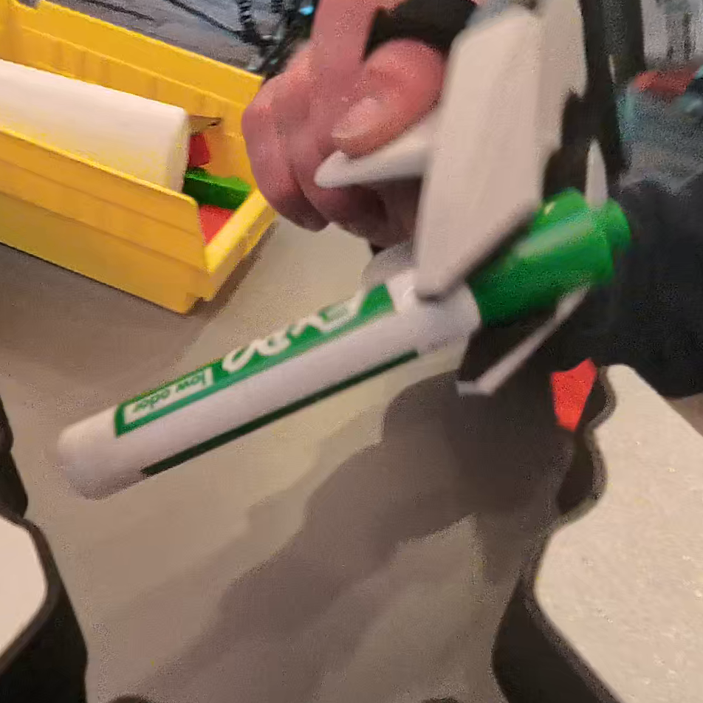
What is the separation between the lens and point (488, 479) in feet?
1.302

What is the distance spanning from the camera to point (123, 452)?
0.398ft

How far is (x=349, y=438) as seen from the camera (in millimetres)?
388

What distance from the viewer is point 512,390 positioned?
47.1cm

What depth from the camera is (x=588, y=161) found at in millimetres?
163

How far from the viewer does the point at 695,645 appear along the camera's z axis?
0.221 ft

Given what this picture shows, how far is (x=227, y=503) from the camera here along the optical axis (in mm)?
326

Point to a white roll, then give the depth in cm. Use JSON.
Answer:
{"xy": [35, 107], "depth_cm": 39.5}

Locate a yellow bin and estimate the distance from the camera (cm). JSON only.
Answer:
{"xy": [43, 192], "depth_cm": 38.0}

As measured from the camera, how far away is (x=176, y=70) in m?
0.521

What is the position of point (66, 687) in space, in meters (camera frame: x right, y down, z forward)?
(-0.036, 0.042, 0.067)

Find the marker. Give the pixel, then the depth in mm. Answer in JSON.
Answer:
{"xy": [273, 376], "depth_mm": 118}

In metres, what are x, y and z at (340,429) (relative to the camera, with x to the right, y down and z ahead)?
(-0.011, 0.055, 0.393)
